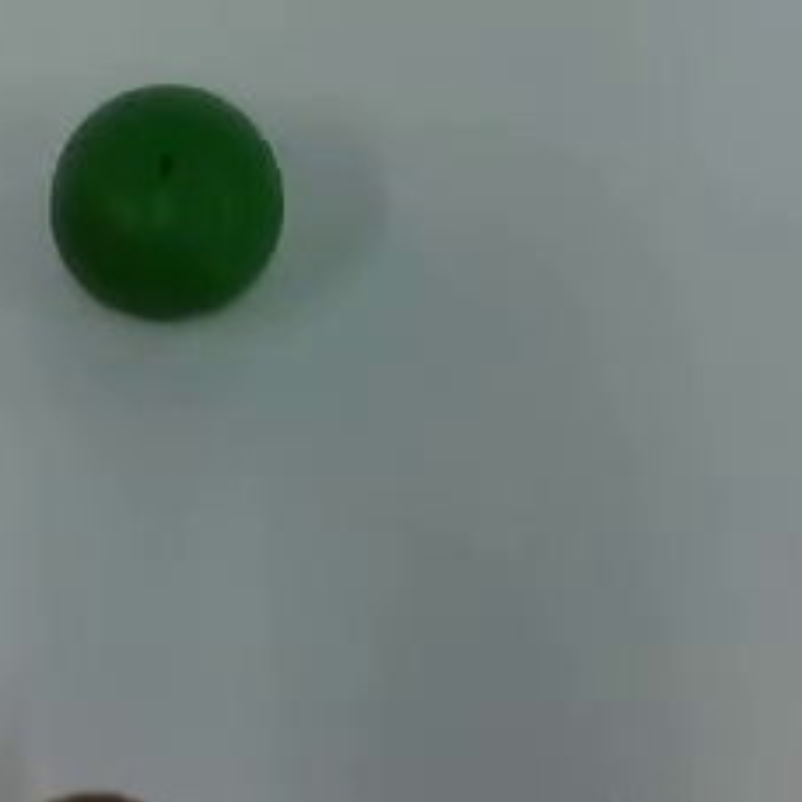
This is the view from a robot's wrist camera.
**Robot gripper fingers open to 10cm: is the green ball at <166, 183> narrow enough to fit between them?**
Yes

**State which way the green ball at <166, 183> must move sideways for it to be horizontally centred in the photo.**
Right

